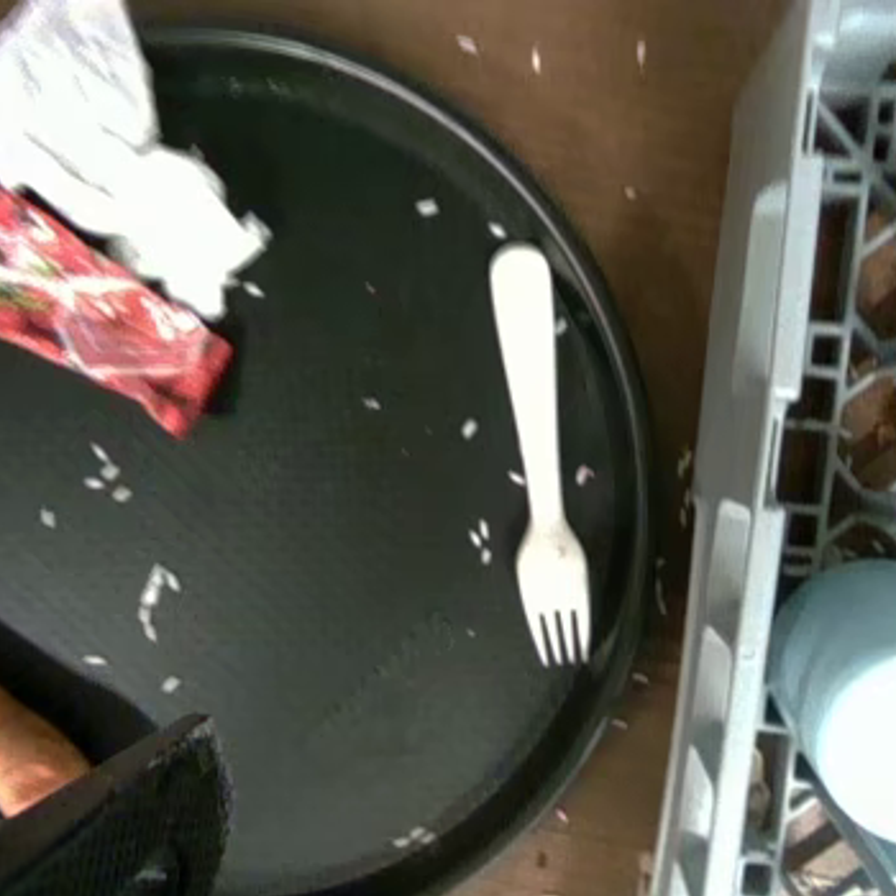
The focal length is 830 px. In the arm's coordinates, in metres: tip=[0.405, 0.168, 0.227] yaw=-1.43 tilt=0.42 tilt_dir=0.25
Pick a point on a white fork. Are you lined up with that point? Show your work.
White fork: pixel (551, 567)
Where the gripper would land: (588, 542)
Offset right in the image ≈ -0.013 m
Offset up in the image ≈ -0.008 m
Image right, in the arm's axes = (cos(yaw), sin(yaw)) = (cos(-1.43), sin(-1.43)) = (0.140, -0.990)
Image up, in the arm's axes = (-sin(yaw), cos(yaw)) = (0.990, 0.140)
Move = offset right · image right + offset up · image up = -0.013 · (0.140, -0.990) + (-0.008) · (0.990, 0.140) = (-0.010, 0.012) m
Target = tip + move = (0.405, 0.168) + (-0.010, 0.012) = (0.395, 0.180) m
Distance to move = √((-0.010)² + 0.012²) = 0.016 m
Lined up (within 0.02 m)? 0.016 < 0.02, so yes
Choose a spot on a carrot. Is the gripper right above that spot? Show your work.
Carrot: pixel (21, 759)
Where the gripper would land: (588, 542)
Offset right in the image ≈ -0.214 m
Offset up in the image ≈ -0.084 m
Image right, in the arm's axes = (cos(yaw), sin(yaw)) = (cos(-1.43), sin(-1.43)) = (0.140, -0.990)
Image up, in the arm's axes = (-sin(yaw), cos(yaw)) = (0.990, 0.140)
Move = offset right · image right + offset up · image up = -0.214 · (0.140, -0.990) + (-0.084) · (0.990, 0.140) = (-0.113, 0.200) m
Target = tip + move = (0.405, 0.168) + (-0.113, 0.200) = (0.292, 0.368) m
Distance to move = √((-0.113)² + 0.200²) = 0.230 m
Lined up (within 0.02 m)? 0.230 ≥ 0.02, so no
